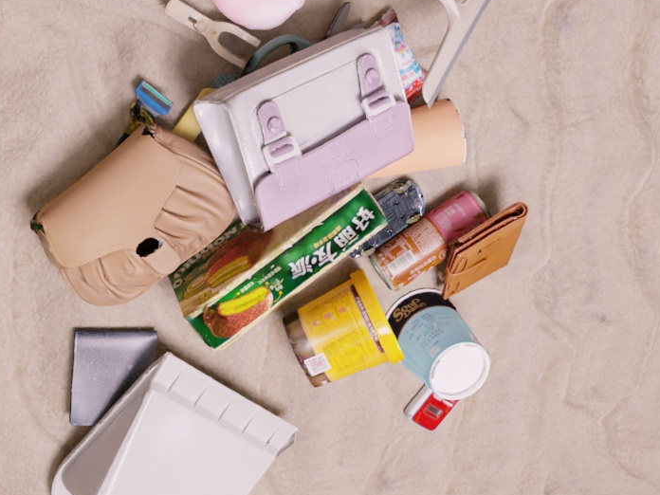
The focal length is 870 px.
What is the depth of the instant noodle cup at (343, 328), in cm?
103.8
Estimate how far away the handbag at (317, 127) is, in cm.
86.9
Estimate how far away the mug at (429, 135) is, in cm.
98.2
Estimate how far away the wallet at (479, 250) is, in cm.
104.5
